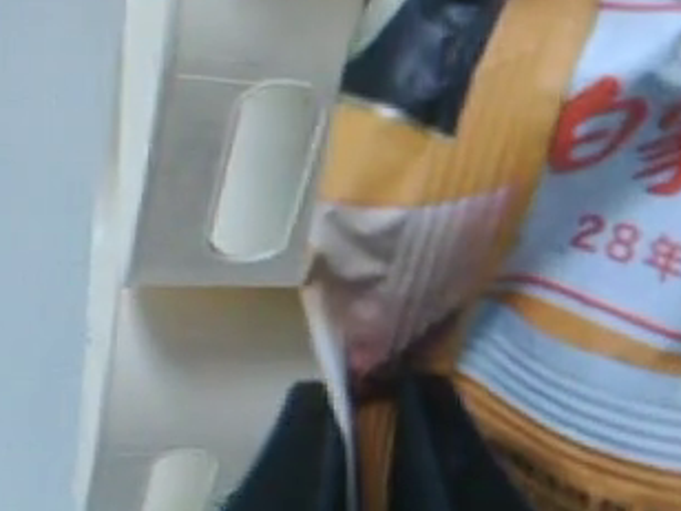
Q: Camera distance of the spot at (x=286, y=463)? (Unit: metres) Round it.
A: 0.10 metres.
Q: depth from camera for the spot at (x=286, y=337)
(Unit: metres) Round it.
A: 0.45 metres.
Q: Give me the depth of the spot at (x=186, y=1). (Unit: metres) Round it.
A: 0.30 metres.
